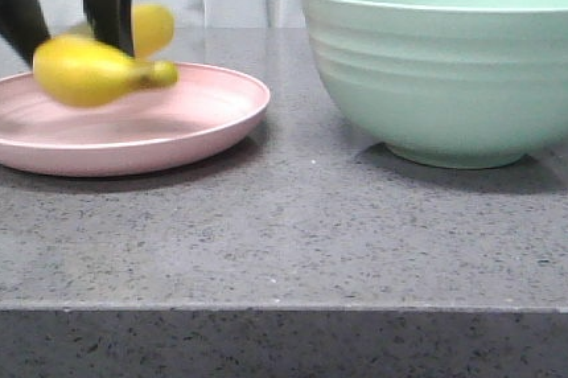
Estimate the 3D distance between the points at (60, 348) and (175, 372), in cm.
4.6
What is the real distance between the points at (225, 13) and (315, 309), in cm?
65.1
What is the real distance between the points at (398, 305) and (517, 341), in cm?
5.0
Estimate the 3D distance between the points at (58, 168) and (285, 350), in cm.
16.2
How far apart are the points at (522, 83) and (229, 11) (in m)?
0.584
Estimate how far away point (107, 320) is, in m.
0.252
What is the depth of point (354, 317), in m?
0.251
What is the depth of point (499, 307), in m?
0.250
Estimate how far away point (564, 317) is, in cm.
25.0
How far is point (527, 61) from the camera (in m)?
0.301
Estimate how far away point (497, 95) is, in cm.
31.1
